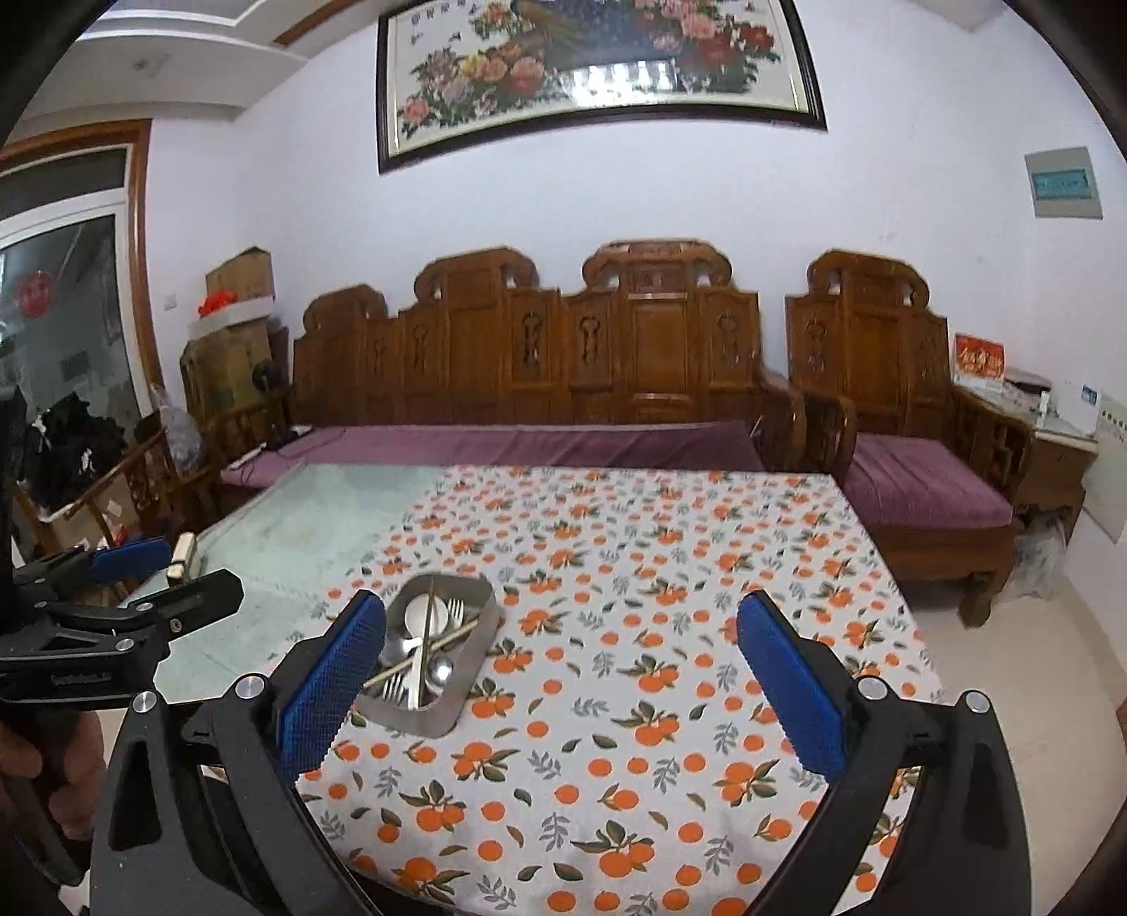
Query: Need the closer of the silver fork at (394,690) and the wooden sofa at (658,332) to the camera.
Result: the silver fork
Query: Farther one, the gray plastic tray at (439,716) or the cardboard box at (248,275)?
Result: the cardboard box
